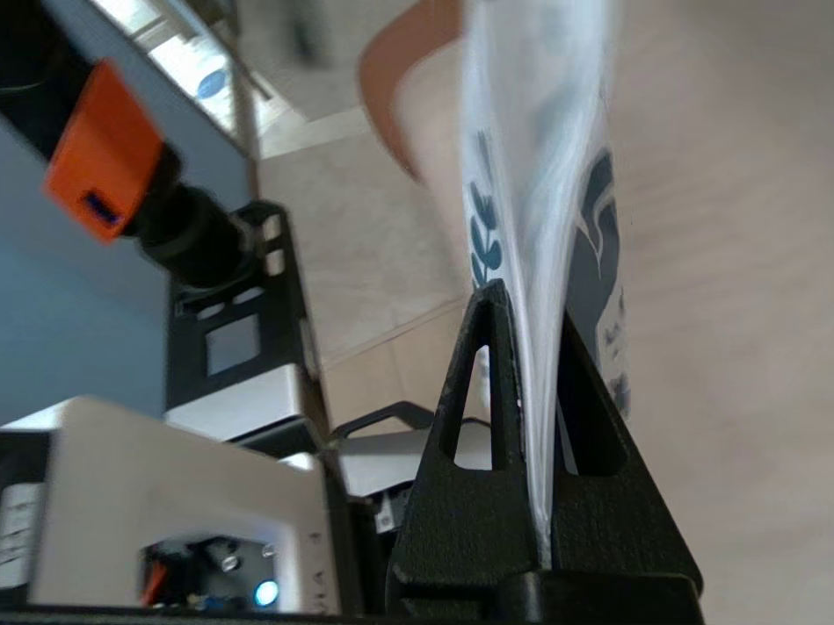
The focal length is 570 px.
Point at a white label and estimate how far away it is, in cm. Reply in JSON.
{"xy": [10, 551], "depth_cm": 22.2}
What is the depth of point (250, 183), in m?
1.73
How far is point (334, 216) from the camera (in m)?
1.59
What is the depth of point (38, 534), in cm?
23.0
